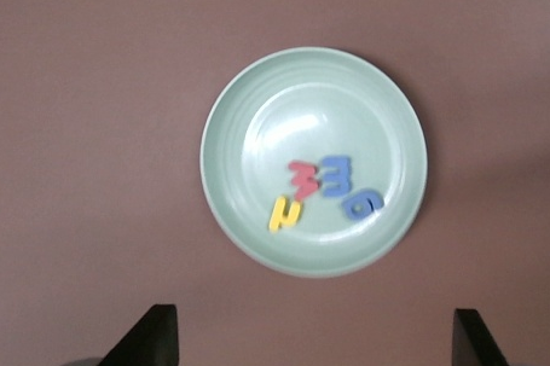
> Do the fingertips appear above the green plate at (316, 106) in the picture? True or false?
false
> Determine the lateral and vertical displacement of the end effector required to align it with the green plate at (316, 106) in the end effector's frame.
left by 1.7 centimeters, up by 8.2 centimeters
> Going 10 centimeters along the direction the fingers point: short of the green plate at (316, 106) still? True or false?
true
